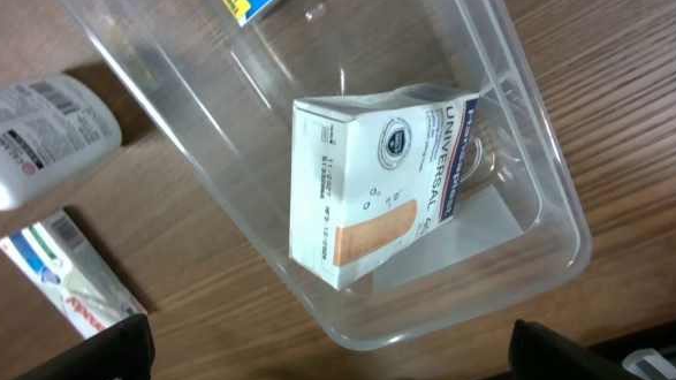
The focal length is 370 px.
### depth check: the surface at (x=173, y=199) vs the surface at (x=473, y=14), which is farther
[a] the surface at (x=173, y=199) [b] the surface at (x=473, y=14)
[a]

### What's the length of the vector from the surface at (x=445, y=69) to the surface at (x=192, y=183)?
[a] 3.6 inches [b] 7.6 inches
[b]

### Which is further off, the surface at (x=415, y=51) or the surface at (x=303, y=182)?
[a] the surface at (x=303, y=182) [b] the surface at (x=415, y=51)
[b]

